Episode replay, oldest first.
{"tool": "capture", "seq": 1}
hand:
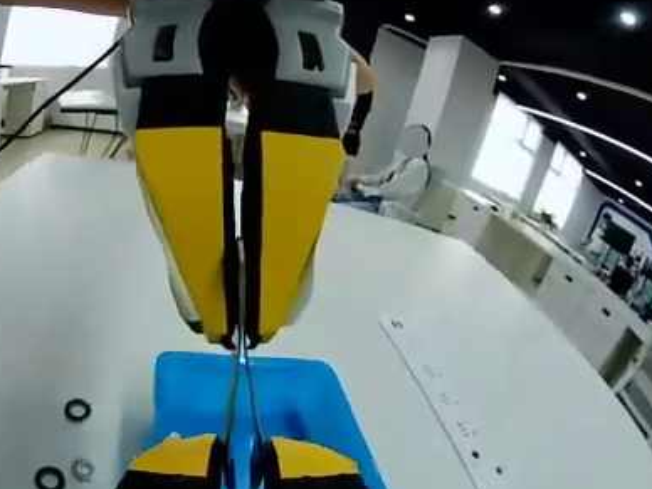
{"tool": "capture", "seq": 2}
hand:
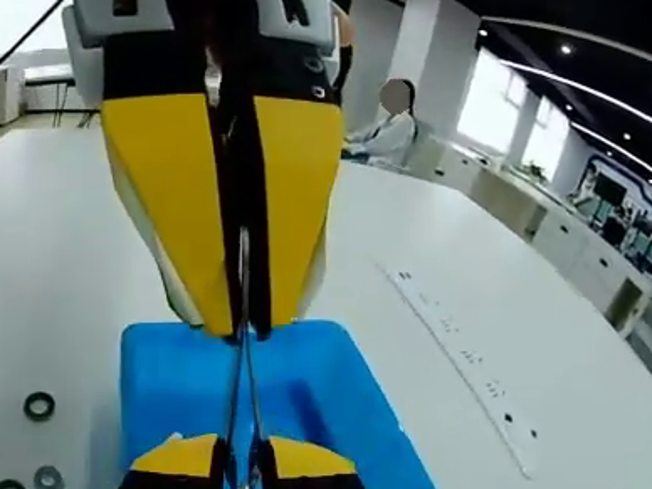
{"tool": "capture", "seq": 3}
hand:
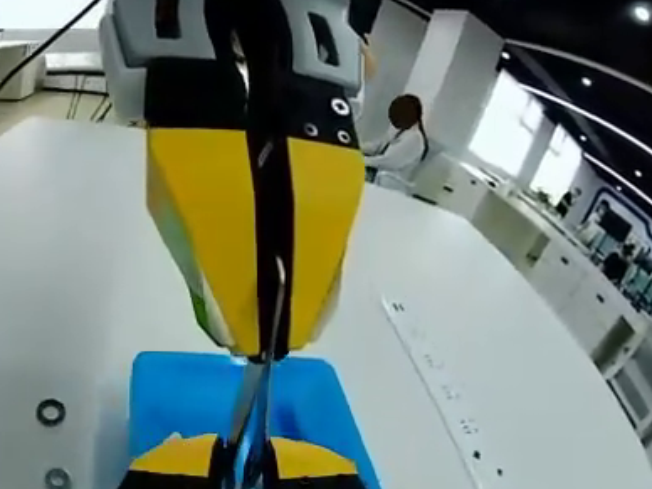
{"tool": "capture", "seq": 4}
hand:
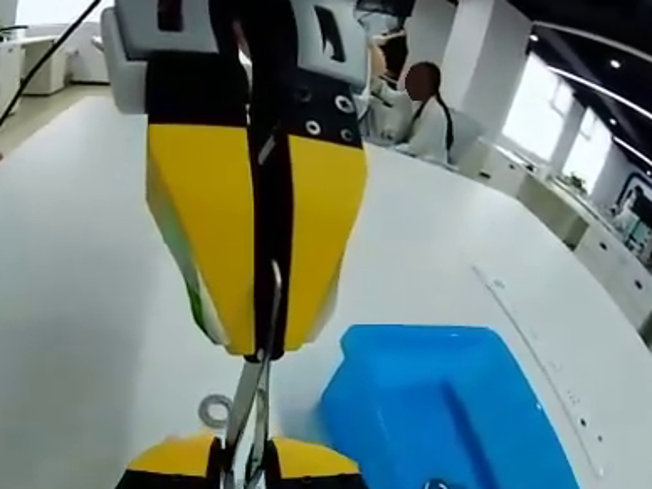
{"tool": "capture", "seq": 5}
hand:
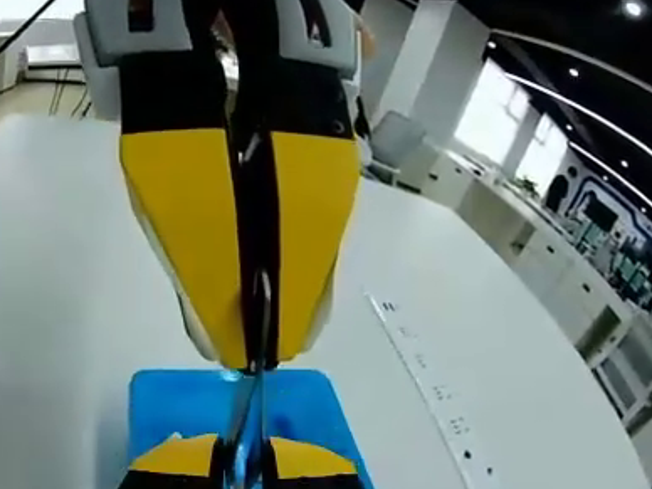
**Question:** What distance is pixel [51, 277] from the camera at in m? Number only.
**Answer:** 0.229

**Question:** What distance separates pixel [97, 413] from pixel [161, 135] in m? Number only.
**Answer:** 0.194

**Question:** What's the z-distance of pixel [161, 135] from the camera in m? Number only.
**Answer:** 0.062

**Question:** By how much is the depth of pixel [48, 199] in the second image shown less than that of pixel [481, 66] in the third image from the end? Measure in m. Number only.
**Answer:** 3.330

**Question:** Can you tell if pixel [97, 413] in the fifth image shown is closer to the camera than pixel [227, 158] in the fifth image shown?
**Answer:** no

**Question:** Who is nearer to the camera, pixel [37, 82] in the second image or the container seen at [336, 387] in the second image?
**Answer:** container seen at [336, 387] in the second image

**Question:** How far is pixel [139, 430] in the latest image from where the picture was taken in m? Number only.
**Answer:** 0.138

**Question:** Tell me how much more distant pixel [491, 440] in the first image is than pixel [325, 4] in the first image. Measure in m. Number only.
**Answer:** 0.183

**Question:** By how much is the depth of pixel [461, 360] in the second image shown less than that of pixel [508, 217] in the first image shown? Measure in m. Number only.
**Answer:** 2.513

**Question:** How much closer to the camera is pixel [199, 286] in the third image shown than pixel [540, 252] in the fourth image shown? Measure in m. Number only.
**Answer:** 0.547

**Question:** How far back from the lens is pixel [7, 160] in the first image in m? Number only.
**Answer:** 2.134

